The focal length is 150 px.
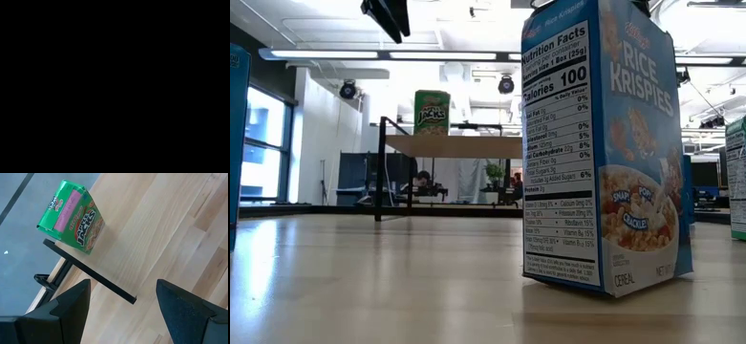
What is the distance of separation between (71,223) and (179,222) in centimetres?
19.8

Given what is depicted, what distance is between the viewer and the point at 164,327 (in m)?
0.40

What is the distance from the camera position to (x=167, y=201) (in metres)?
0.30

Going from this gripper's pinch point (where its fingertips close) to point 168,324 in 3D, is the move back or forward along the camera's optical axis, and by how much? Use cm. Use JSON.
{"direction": "back", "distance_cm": 2.0}

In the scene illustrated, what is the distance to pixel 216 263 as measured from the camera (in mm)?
402

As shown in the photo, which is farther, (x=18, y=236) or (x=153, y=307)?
(x=18, y=236)

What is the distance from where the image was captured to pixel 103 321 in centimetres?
42.6

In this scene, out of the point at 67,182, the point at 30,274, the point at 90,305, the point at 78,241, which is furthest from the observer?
the point at 30,274

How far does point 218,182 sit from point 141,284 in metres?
0.39

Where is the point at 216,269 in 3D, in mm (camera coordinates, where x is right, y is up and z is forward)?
(267, -29, 399)

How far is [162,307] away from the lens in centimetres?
9.6

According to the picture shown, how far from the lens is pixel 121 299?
16.82 inches

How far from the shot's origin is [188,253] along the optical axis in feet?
1.37

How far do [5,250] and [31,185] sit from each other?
72.6cm

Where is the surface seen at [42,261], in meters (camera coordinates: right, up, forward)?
(-0.674, -0.029, 1.446)

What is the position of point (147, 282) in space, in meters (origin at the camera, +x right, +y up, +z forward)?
(0.092, -0.065, 0.424)

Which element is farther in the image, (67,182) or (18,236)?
(18,236)

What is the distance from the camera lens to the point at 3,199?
5.358 feet

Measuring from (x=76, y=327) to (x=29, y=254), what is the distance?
5.337 feet

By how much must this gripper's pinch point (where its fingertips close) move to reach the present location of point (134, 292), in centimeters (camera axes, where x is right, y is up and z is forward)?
(2.8, -4.2, 17.1)

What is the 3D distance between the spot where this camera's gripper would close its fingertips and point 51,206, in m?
0.14

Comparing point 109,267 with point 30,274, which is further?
point 30,274

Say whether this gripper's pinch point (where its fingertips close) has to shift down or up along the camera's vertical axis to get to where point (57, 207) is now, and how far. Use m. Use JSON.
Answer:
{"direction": "up", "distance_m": 0.082}

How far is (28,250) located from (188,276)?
1504mm

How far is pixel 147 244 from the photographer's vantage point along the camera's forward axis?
291 mm

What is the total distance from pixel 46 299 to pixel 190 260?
0.42 metres

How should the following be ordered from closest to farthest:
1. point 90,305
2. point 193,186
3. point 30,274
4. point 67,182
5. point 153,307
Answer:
point 67,182, point 193,186, point 153,307, point 90,305, point 30,274
